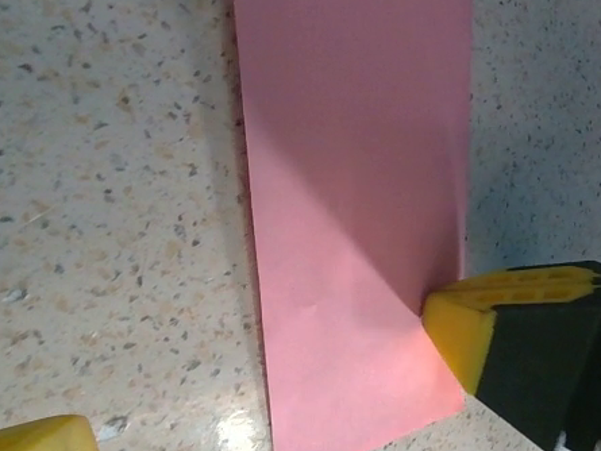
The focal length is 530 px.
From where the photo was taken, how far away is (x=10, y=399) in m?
0.138

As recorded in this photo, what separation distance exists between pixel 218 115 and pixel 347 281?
0.074 m

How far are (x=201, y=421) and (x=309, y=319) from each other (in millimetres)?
49

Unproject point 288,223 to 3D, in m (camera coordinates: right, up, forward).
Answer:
(-0.004, 0.000, 0.176)

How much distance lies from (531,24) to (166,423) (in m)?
0.220

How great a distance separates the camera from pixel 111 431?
5.97 inches

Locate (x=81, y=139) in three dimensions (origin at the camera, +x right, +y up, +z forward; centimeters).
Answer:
(-5.6, 2.2, 14.2)

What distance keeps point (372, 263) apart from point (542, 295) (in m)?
0.062

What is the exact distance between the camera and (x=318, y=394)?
0.189 m

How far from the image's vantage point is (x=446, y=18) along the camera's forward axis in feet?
0.670

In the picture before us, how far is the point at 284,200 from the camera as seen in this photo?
0.174m

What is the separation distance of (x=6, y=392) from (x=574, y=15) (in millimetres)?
276

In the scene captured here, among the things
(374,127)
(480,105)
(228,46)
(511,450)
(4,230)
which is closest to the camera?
(4,230)

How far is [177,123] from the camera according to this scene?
0.506 feet

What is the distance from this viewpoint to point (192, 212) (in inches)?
6.24

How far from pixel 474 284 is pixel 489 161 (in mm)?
57

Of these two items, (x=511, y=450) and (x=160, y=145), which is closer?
(x=160, y=145)

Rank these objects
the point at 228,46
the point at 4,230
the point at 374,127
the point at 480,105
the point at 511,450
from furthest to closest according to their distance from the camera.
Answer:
1. the point at 511,450
2. the point at 480,105
3. the point at 374,127
4. the point at 228,46
5. the point at 4,230

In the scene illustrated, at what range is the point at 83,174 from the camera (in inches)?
5.61

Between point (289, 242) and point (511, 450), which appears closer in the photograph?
point (289, 242)

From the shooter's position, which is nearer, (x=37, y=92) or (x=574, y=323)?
(x=37, y=92)

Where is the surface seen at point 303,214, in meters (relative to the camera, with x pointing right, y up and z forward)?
(0.001, 0.004, 0.179)

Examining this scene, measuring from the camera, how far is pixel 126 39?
0.476 ft
